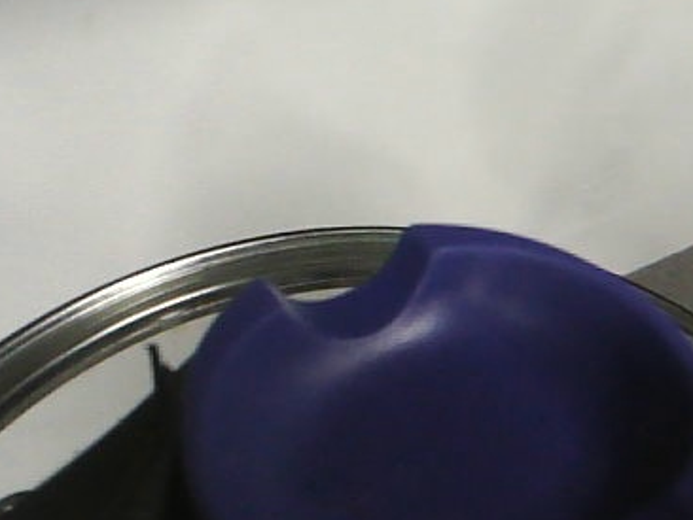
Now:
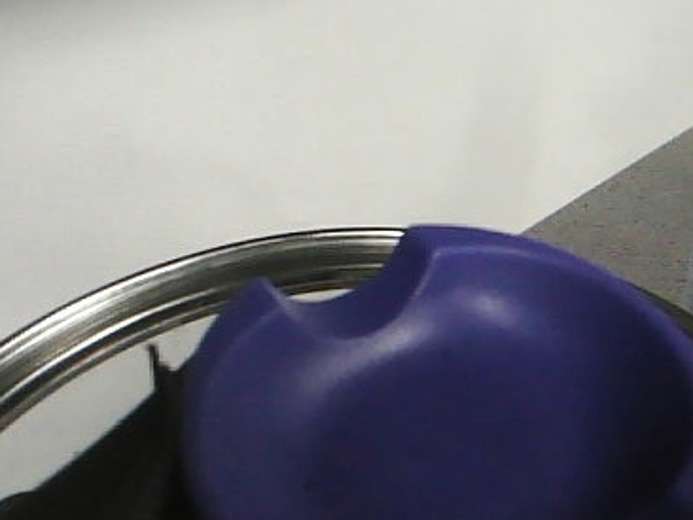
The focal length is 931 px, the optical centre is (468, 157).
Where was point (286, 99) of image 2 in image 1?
[635, 30]
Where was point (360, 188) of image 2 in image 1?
[678, 127]
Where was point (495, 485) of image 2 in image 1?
moved
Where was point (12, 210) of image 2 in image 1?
[415, 95]
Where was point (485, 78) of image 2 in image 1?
out of view
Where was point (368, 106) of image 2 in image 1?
out of view
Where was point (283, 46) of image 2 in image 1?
out of view
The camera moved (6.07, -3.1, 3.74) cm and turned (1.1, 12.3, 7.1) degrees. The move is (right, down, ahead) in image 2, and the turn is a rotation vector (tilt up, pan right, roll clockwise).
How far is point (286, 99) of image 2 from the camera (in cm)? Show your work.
Same point in image 1: (635, 30)
Lens distortion: small
With the camera's turn undone = (635, 30) rotated by (-1.1, -12.3, -7.1) degrees = (418, 43)
Disparity in x = 418 - 286 = 132 px
Pixels from centre = 418 - 468 = -50 px
Depth = (focal length · move right - pixels from centre · move ahead) / disparity = (931 · 6.07 - (-50) · 3.74) / 132 = (5651.17 - (-187)) / 132 = 5838.17 / 132 = 44.2 cm
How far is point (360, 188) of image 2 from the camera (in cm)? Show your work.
Same point in image 1: (678, 127)
Lens distortion: small
With the camera's turn undone = (678, 127) rotated by (-1.1, -12.3, -7.1) degrees = (471, 133)
Disparity in x = 471 - 360 = 111 px
Pixels from centre = 471 - 468 = 3 px
Depth = (focal length · move right - pixels from centre · move ahead) / disparity = (931 · 6.07 - 3 · 3.74) / 111 = (5651.17 - 11.22) / 111 = 5639.95 / 111 = 50.8 cm
